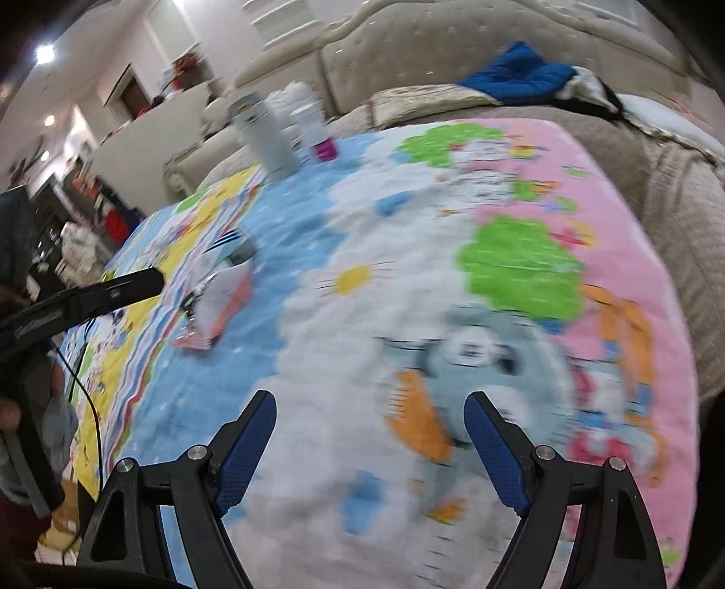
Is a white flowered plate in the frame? nope
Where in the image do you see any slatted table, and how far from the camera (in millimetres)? I can't tell, because I don't see any slatted table.
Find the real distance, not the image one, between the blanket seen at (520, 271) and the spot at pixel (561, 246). 45 millimeters
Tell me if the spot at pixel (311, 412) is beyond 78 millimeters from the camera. yep
